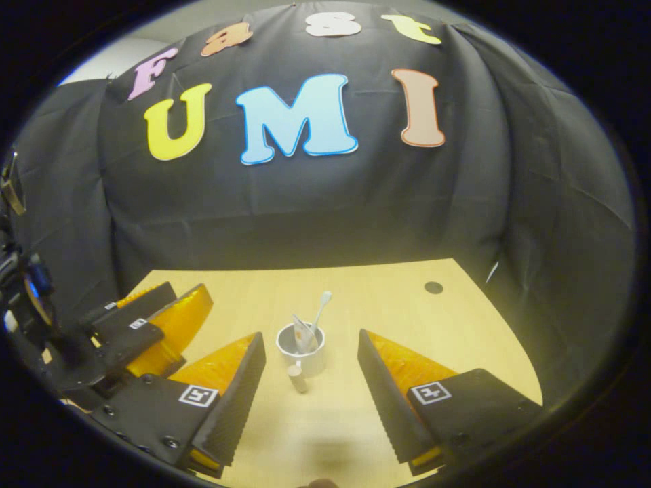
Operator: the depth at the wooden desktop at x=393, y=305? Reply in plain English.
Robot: From the lens, the wooden desktop at x=393, y=305 is about 19 in away.
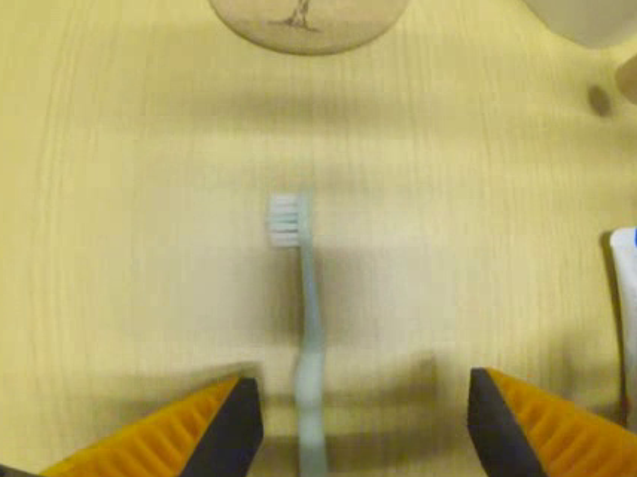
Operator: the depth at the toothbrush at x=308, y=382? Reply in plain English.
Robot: From the lens, the toothbrush at x=308, y=382 is about 6 in away.
